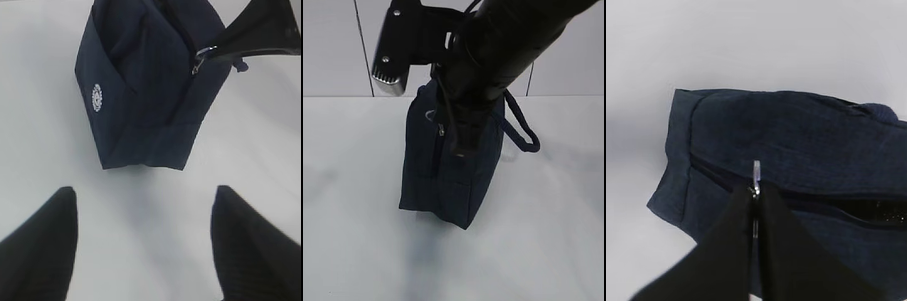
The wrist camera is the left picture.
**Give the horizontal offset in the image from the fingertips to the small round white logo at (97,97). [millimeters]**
For the small round white logo at (97,97): 54 mm to the left.

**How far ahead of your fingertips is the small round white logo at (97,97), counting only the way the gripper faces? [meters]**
Close to 0.303 m.

